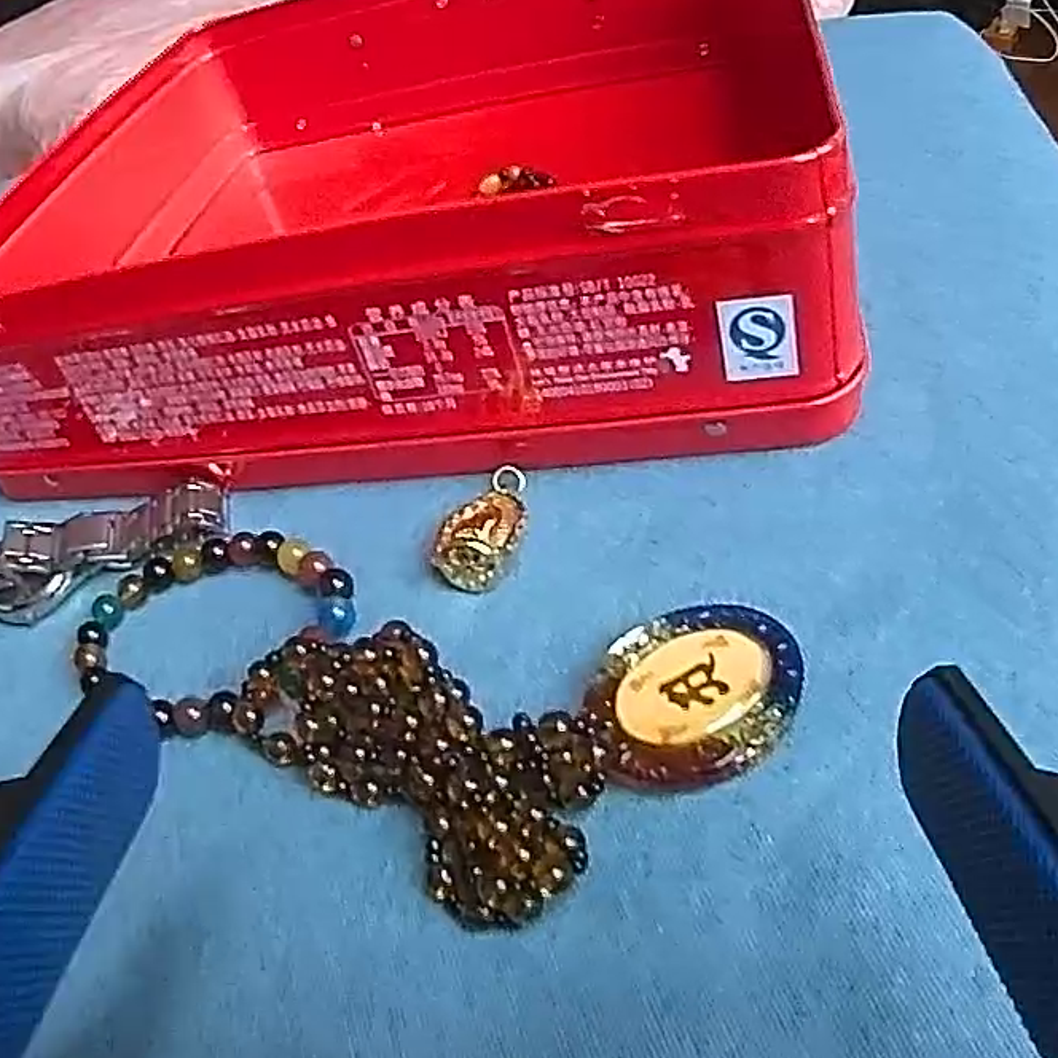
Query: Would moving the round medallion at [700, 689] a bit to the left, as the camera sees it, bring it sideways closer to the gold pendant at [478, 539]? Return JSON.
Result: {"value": "yes"}
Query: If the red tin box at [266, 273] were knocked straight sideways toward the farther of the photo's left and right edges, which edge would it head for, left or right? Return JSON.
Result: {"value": "right"}
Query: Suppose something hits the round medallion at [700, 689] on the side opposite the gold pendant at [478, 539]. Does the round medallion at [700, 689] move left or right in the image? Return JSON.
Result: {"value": "left"}
